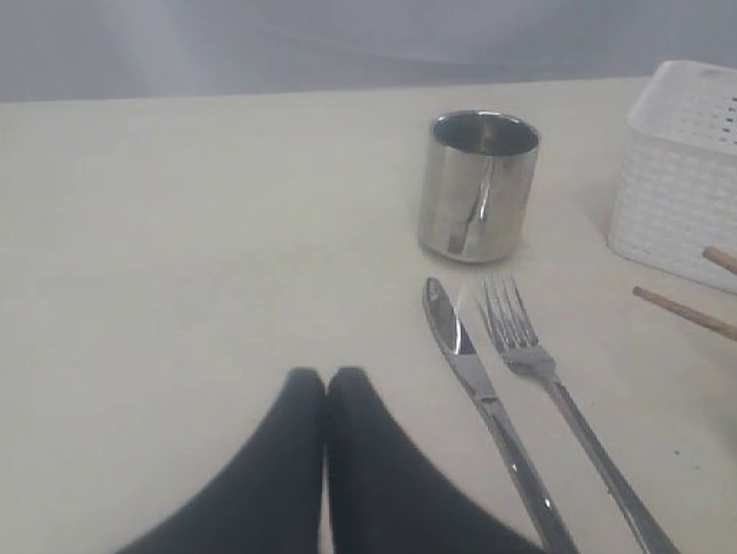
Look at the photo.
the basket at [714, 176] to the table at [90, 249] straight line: 384 mm
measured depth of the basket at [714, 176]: 412 mm
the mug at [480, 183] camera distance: 425 mm
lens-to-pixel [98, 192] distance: 517 mm
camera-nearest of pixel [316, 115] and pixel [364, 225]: Pixel [364, 225]
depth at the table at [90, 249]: 458 mm
